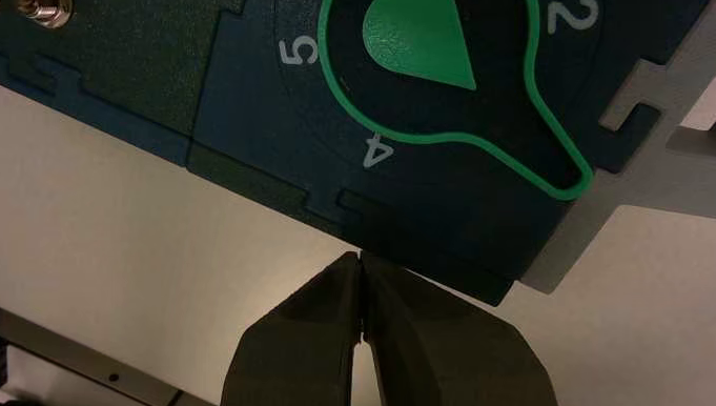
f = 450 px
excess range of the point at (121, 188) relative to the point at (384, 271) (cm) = 13
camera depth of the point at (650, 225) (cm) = 20
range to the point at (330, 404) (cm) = 7
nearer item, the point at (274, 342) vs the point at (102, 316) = point at (274, 342)
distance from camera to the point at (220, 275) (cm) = 26
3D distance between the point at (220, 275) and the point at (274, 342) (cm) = 19
